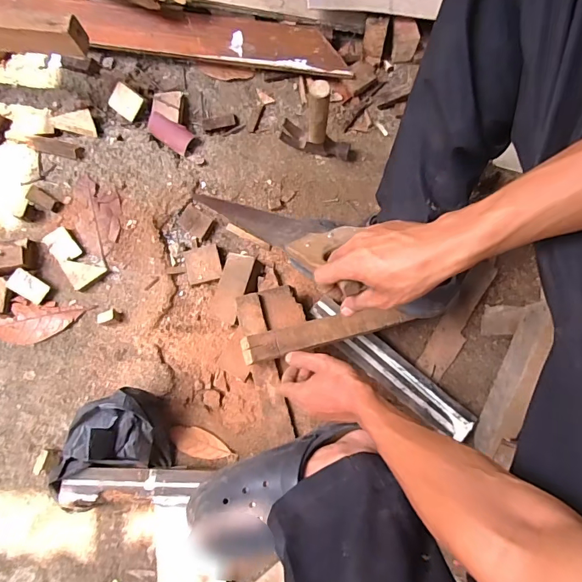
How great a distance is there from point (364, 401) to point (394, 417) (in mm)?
46

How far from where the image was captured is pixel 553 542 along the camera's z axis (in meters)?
0.247

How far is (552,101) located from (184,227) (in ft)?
1.894

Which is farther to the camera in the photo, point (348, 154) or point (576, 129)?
point (348, 154)

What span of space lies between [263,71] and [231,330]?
0.488 meters

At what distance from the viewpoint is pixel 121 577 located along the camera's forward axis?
0.665 m

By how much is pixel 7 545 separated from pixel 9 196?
0.574 m

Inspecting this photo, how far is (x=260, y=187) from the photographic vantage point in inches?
30.42

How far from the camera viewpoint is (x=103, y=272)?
72.3 centimetres

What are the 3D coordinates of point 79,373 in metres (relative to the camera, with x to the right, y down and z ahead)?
(-0.350, 0.137, 0.710)

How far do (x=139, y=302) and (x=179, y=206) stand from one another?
0.612 ft

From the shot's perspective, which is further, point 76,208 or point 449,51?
point 76,208

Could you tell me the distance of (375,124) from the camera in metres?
0.790

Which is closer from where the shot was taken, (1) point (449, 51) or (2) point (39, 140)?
(1) point (449, 51)

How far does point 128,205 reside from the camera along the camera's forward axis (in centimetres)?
76.1

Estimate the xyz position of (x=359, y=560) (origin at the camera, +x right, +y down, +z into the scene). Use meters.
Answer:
(0.063, 0.247, 0.393)

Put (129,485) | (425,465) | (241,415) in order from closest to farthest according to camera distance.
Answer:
1. (425,465)
2. (129,485)
3. (241,415)

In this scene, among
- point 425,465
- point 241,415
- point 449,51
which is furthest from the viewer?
point 241,415

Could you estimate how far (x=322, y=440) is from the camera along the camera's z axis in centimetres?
55.3

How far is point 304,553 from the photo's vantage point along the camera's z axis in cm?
42.7

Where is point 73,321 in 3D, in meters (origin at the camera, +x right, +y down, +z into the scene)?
(-0.367, 0.051, 0.724)

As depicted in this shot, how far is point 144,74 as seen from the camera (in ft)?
2.693

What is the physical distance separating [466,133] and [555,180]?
0.506 ft
